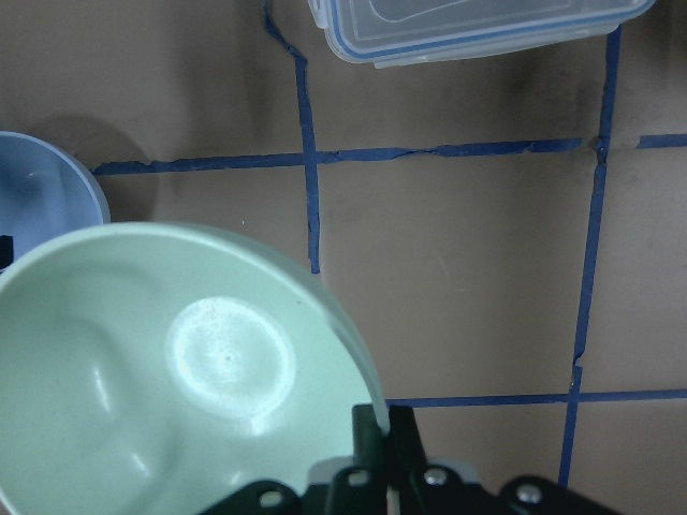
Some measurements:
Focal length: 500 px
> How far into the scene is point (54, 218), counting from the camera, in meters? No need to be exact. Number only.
0.42
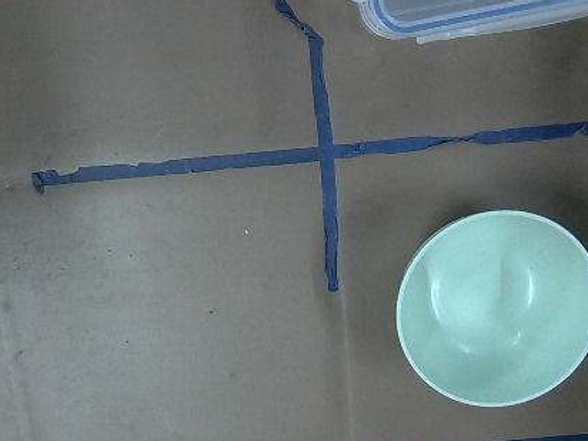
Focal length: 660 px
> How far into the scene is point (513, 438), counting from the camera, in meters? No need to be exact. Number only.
0.51
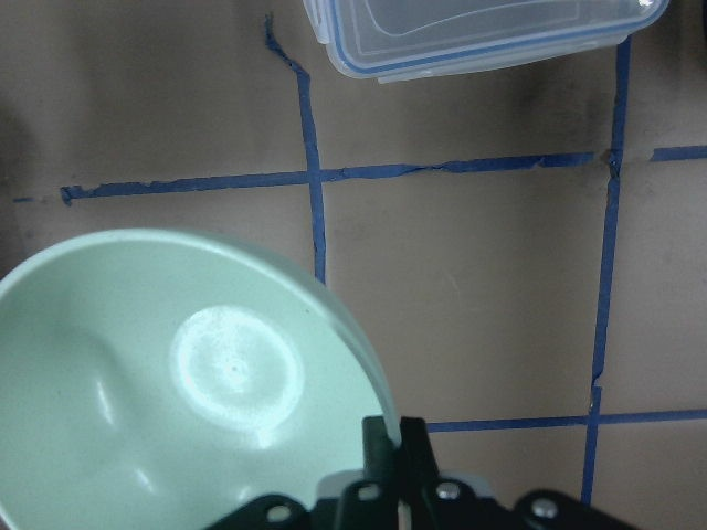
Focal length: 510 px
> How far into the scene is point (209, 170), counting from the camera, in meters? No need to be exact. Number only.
0.41
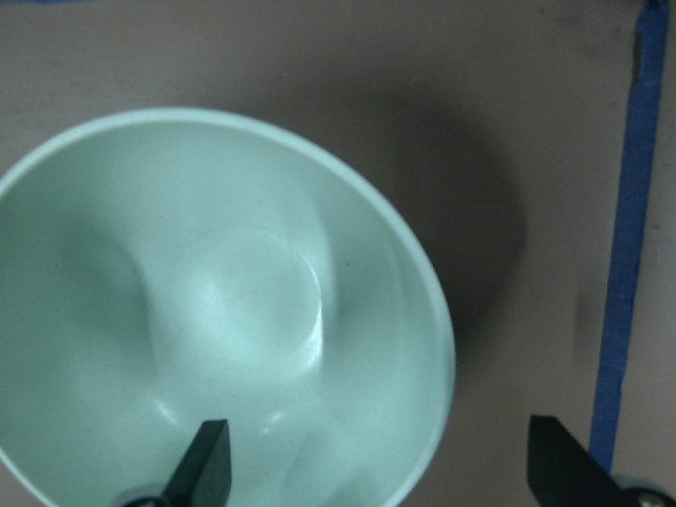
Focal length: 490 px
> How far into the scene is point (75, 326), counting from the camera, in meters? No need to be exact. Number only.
0.16
